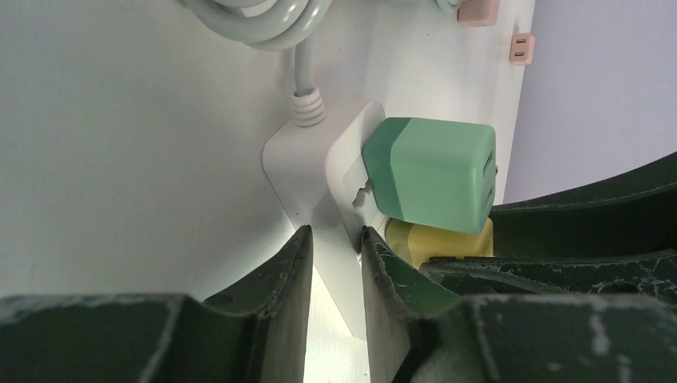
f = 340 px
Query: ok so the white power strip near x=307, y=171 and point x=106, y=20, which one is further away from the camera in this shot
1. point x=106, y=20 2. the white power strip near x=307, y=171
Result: 2. the white power strip near x=307, y=171
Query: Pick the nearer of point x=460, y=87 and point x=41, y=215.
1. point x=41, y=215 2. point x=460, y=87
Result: 1. point x=41, y=215
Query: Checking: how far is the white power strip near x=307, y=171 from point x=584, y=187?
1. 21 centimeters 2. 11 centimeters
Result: 2. 11 centimeters
